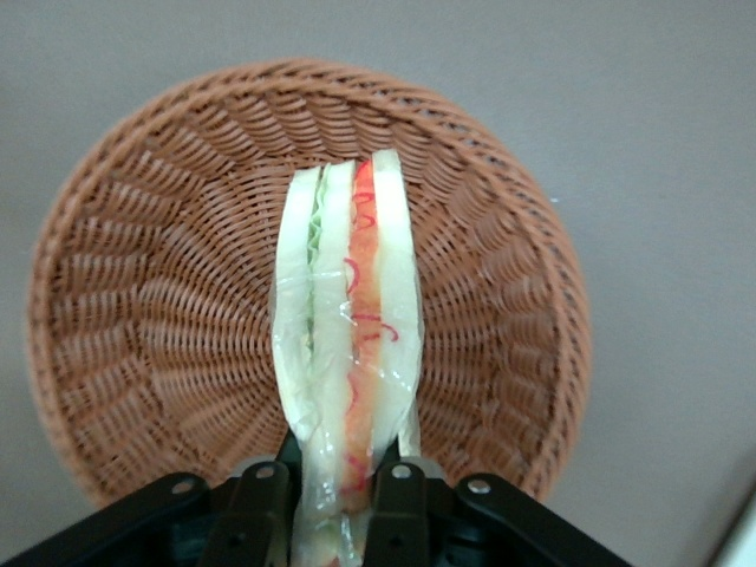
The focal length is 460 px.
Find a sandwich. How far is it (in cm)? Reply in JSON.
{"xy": [349, 353], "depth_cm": 14.5}
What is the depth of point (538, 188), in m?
0.21
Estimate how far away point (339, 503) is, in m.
0.13
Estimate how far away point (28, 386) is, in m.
0.30
